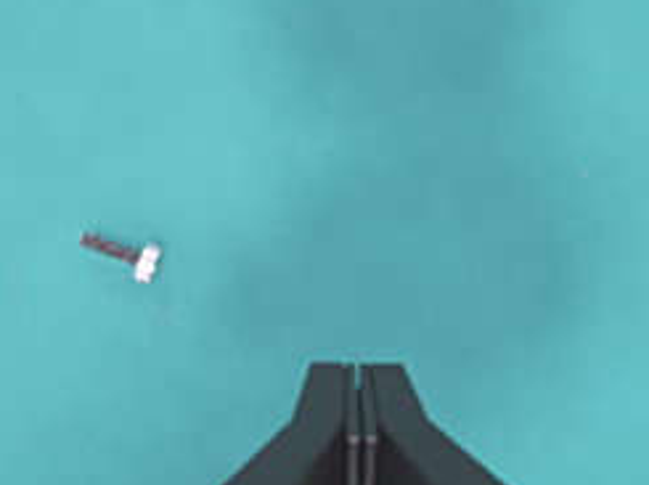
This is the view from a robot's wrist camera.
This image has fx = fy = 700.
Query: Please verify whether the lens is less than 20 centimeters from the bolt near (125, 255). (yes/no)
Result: Yes.
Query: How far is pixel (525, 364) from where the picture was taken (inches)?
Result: 7.0 inches.
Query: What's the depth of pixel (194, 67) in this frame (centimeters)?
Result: 16.2 centimeters.
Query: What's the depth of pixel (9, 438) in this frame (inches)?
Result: 7.2 inches.
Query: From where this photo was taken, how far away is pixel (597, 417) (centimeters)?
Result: 18.2 centimeters.
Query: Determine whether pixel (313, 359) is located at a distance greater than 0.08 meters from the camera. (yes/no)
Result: Yes.
